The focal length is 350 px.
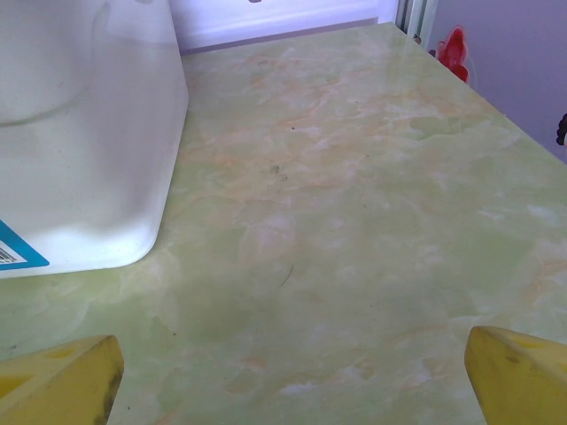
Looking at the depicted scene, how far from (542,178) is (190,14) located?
0.371 m

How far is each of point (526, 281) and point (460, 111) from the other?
0.159 metres

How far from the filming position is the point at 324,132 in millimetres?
271

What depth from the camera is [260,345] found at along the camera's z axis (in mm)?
162

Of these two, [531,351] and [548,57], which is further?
[548,57]

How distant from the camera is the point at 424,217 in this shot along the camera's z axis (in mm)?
207

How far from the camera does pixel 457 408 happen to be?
139mm

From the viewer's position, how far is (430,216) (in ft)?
0.680

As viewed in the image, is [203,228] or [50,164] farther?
[203,228]

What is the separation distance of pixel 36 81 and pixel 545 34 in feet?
1.199

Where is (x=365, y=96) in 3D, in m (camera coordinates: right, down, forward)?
(0.070, -0.102, 0.301)

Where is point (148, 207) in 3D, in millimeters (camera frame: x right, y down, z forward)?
(-75, -3, 188)

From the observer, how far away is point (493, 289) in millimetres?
173

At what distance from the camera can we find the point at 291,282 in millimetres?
183

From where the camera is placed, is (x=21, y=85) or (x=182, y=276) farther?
(x=182, y=276)

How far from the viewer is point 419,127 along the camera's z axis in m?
0.267

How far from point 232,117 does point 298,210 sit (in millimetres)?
121

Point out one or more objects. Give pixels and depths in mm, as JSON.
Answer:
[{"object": "blue-cornered label", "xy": [18, 252], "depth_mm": 168}, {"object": "white bin", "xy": [80, 133], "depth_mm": 129}]
